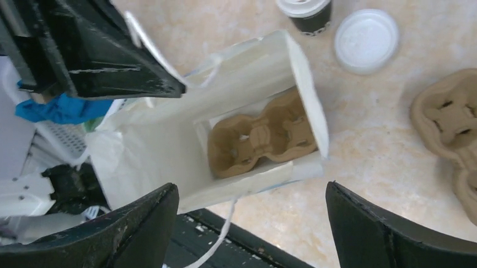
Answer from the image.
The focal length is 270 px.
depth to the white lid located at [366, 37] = 41.5 centimetres
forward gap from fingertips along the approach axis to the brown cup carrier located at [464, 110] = 20.0 centimetres
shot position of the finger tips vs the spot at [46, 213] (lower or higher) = higher
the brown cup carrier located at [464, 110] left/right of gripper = right
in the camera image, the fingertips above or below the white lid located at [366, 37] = below
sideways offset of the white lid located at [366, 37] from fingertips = right: 17.4 centimetres
